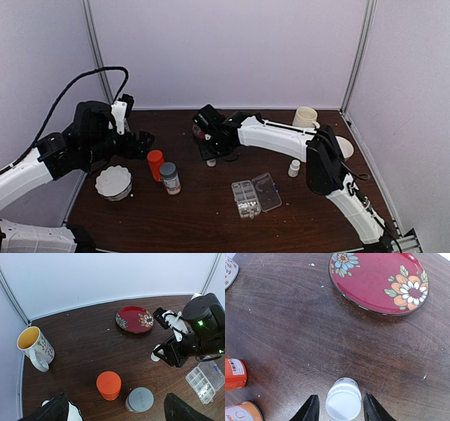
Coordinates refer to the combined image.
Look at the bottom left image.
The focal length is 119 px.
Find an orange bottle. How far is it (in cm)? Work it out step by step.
Location: (109, 385)
Edges: (96, 386), (121, 386)
Size in the image = 121 - 96 = 25 px
True size ≈ 5.0 cm
Depth = focal length * true size / size in the image = 119 * 5.0 / 25 = 23.8 cm
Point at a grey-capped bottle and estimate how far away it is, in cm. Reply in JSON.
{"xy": [139, 400], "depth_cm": 21.0}
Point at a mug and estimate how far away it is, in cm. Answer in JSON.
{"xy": [33, 346], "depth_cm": 27.2}
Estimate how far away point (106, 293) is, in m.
0.551
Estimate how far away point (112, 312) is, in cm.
51.6
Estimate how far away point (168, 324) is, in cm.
26.1
